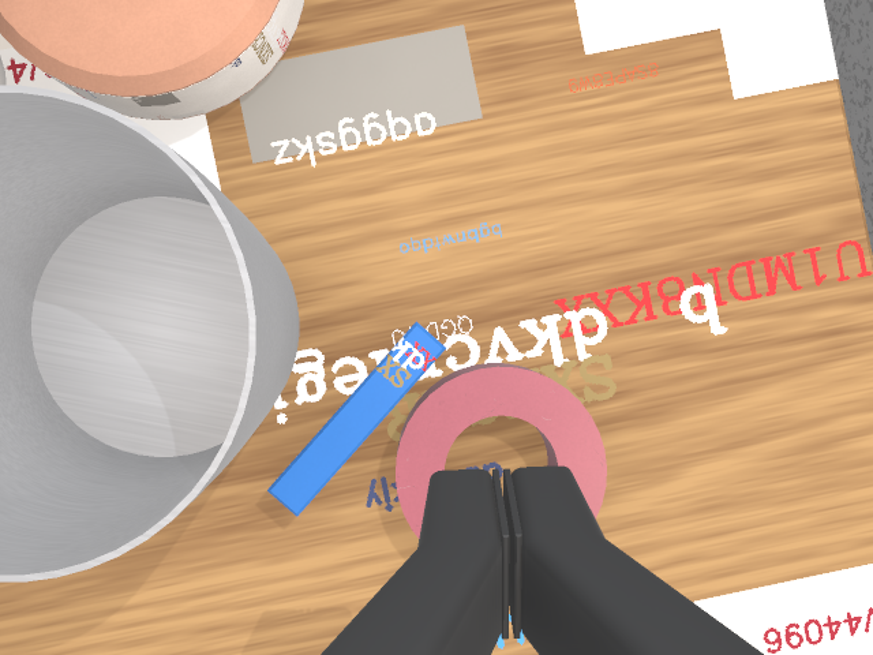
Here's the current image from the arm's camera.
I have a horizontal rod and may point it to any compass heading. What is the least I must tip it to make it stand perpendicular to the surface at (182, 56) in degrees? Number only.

88

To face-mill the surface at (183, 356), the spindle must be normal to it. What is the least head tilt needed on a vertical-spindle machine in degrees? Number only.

0

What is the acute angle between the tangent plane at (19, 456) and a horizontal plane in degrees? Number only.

86

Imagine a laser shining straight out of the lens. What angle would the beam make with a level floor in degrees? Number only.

88

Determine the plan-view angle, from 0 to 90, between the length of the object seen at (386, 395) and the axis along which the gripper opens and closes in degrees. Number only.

46

